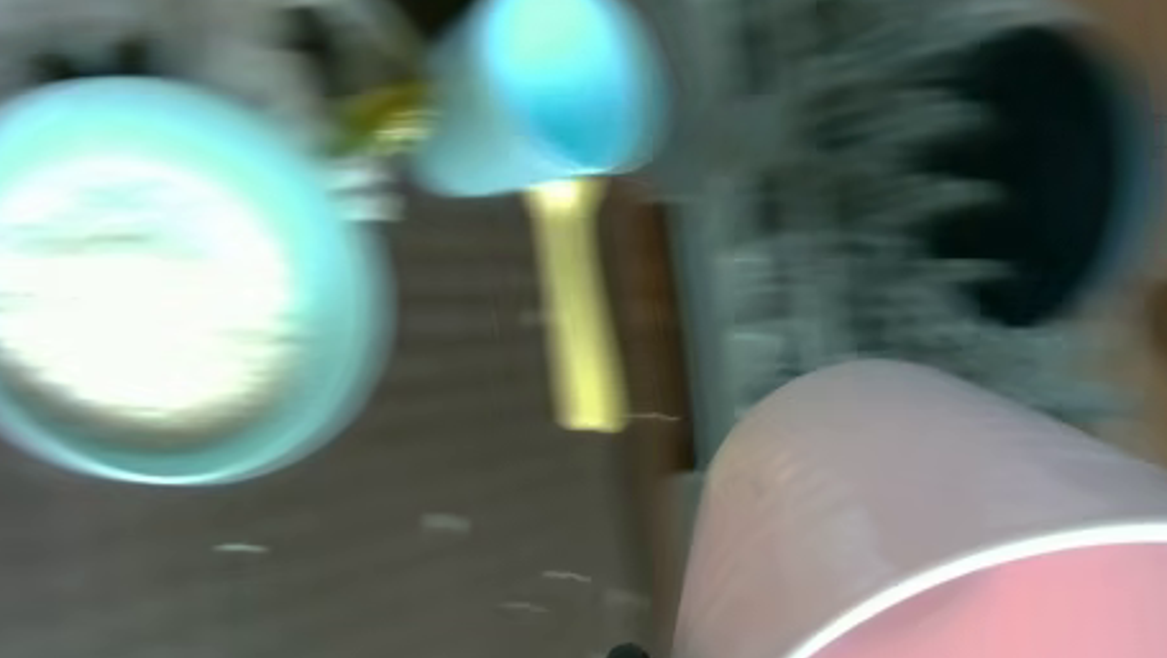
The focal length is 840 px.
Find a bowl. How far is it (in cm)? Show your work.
Position in the image: (144, 277)
Endpoints: (145, 78), (145, 482)
Apparent span = 482 - 78 = 404 px
True span ≈ 12.0 cm
Distance = focal length · true span / apparent span = 840 · 12.0 / 404 = 25.0 cm
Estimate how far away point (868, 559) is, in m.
0.073
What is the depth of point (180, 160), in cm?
26.0
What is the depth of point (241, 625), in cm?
29.2
